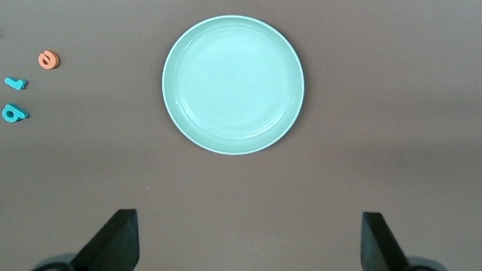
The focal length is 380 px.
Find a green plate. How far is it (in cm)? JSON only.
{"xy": [233, 85], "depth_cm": 55.1}
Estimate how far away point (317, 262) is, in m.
0.60
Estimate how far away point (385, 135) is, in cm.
56.4
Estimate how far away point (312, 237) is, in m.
0.60
